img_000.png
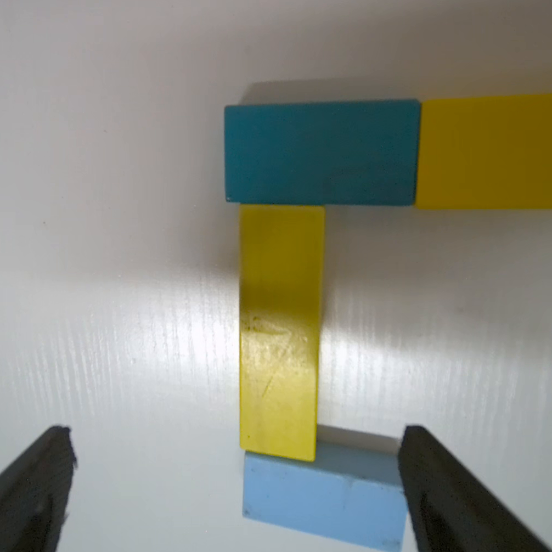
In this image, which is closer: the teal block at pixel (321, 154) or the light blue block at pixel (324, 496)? teal block
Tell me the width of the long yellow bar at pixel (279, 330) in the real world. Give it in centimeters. 2.9
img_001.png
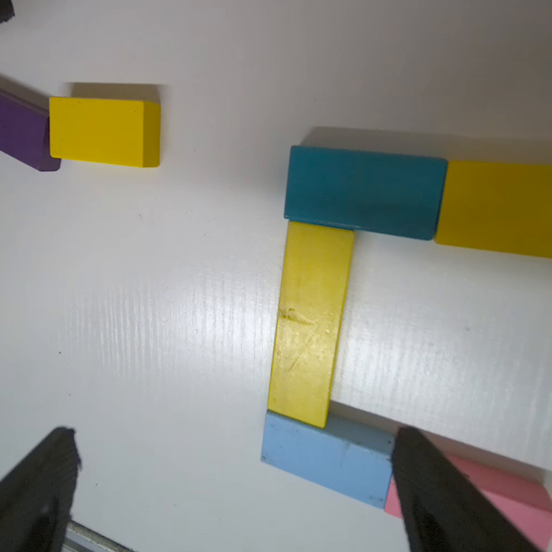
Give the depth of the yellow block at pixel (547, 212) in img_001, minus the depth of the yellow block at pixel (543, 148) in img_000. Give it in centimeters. 2.4
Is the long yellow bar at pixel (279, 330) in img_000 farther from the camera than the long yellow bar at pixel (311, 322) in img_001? No.
